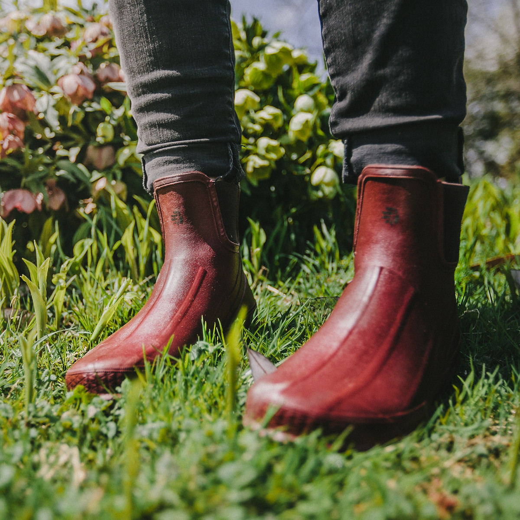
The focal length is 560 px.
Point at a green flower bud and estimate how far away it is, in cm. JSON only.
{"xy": [277, 56], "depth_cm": 95.6}
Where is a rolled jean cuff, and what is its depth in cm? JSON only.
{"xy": [406, 149], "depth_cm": 53.0}
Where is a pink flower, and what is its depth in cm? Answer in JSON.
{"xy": [47, 26], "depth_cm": 98.4}
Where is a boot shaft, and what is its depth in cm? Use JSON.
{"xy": [408, 221], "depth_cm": 53.2}
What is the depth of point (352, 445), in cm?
46.4
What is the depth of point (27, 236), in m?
0.892
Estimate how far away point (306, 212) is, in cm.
102.1
